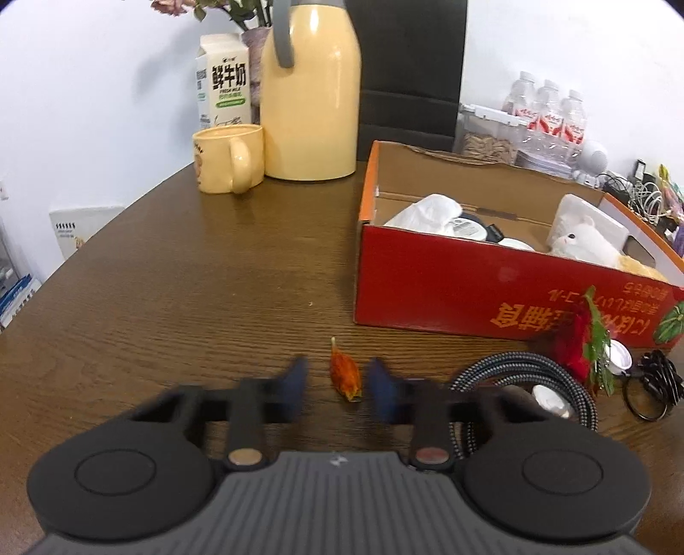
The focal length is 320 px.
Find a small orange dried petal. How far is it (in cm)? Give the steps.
Pixel: (345, 376)
Edges: (329, 374), (357, 364)
Size in pixels = sqrt((357 - 329)^2 + (374 - 364)^2) = 30 px
Actual size ≈ 1.6 cm
Distance from the camera = focal length * actual size / size in pixels = 320 * 1.6 / 30 = 17.1 cm
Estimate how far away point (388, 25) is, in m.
0.38
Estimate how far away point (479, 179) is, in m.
0.34
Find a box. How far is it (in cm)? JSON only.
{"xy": [470, 294], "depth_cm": 17.0}
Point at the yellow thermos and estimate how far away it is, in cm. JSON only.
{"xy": [309, 89], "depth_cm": 33.8}
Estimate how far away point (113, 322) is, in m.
0.19
